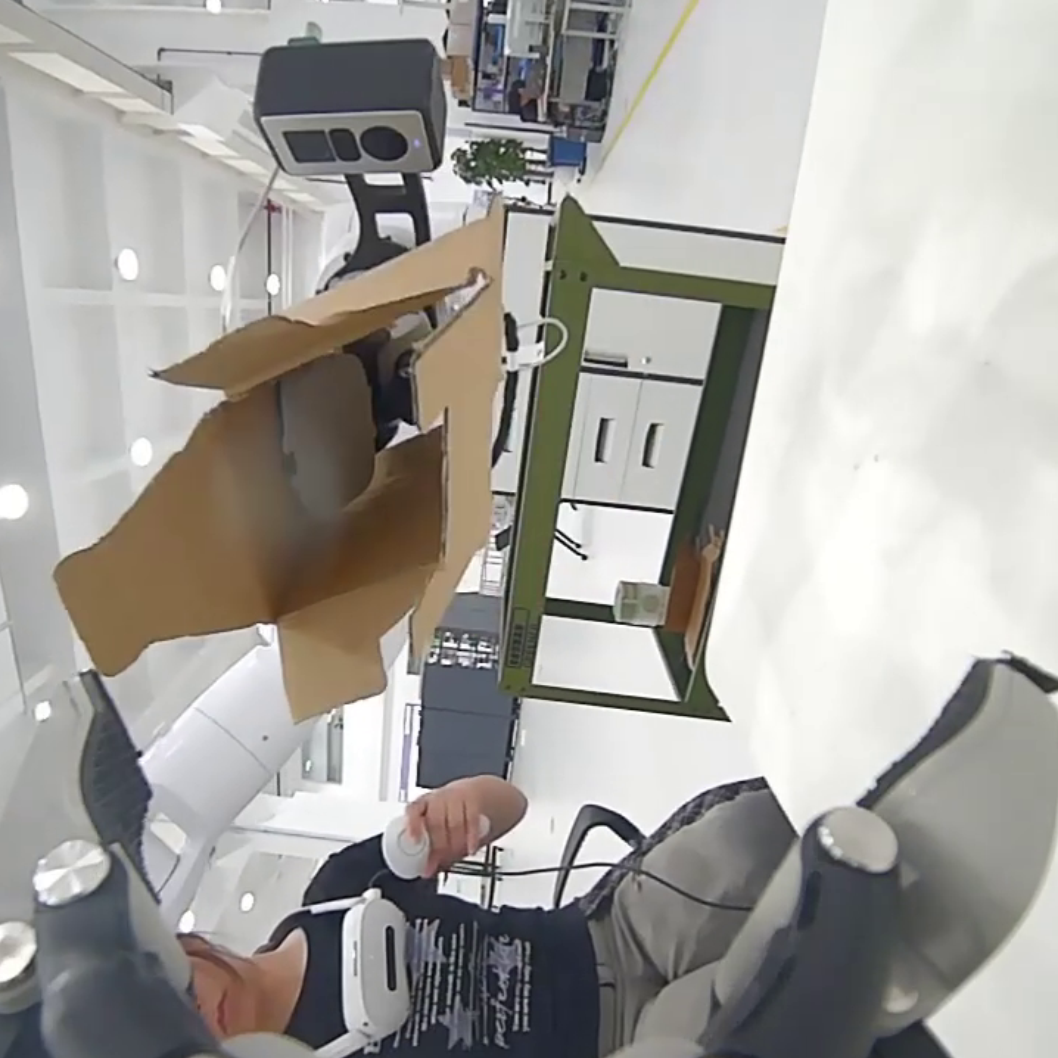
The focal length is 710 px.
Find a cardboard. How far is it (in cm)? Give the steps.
Location: (217, 545)
Edge pixels: (245, 327), (388, 630)
Size in pixels = sqrt((388 - 245)^2 + (630 - 327)^2) = 335 px
Actual size ≈ 9.5 cm
Distance from the camera = focal length * actual size / size in pixels = 710 * 9.5 / 335 = 20.1 cm
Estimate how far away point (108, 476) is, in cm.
547.7
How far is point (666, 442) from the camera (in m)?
1.825
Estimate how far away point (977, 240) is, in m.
0.323
